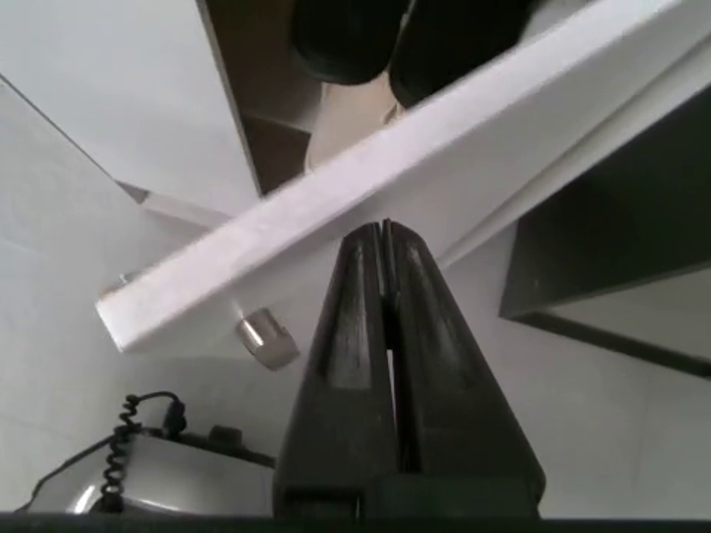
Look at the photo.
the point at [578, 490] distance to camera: 40.2 inches
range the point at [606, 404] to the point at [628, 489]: 7.2 inches
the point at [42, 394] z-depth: 37.1 inches
